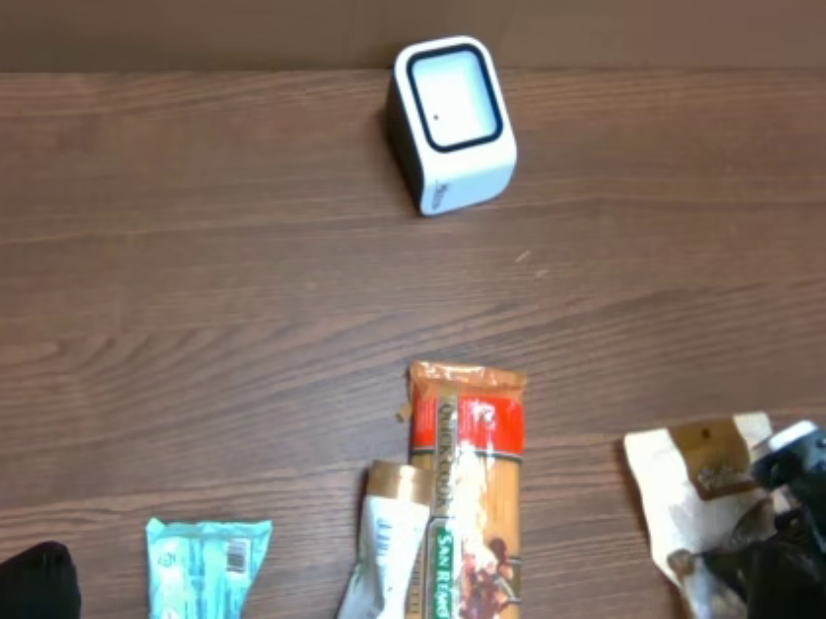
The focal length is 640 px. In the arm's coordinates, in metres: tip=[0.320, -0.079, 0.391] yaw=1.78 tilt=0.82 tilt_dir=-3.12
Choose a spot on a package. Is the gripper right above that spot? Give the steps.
Package: at (464, 397)
Where the gripper would land: (291, 579)
Gap right in the image ~ 0.124 m
Gap up in the image ~ 0.136 m
Image right, in the arm's axes = (cos(yaw), sin(yaw)) = (cos(1.78), sin(1.78)) = (-0.208, 0.978)
Image up, in the arm's axes = (-sin(yaw), cos(yaw)) = (-0.978, -0.208)
Move = gap right * image right + gap up * image up = 0.124 * (-0.208, 0.978) + 0.136 * (-0.978, -0.208) = (-0.159, 0.093) m
Goal = tip + move = (0.320, -0.079) + (-0.159, 0.093) = (0.161, 0.014) m
Length of the move = sqrt((-0.159)**2 + 0.093**2) = 0.184 m
Lined up (within 0.02 m)? 0.184 >= 0.02, so no
